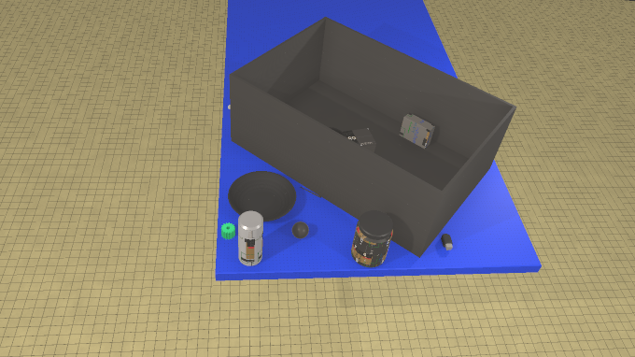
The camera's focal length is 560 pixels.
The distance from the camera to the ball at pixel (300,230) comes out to 1.28 m.
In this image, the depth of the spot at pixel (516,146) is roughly 2.60 m.
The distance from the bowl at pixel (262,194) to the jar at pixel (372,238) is 0.33 m.
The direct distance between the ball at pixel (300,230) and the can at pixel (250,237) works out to 0.15 m.
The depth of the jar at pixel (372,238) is 1.20 m.
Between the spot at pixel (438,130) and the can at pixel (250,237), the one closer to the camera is the can at pixel (250,237).
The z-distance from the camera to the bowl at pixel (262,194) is 1.39 m.
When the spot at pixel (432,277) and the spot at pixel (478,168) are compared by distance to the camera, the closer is the spot at pixel (478,168).
